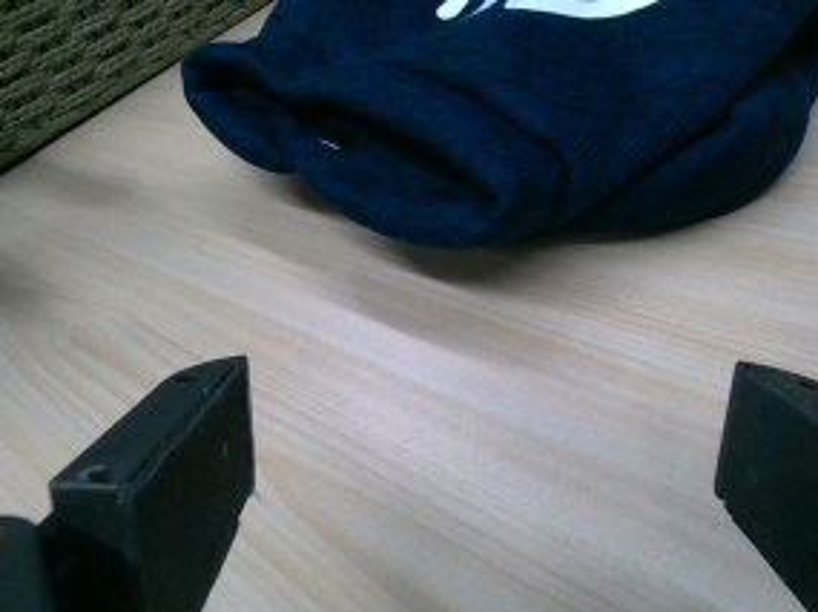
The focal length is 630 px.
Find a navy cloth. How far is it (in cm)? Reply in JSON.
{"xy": [512, 122], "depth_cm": 16.9}
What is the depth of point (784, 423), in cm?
7.9
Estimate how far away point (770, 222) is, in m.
0.175
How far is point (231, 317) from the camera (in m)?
0.205
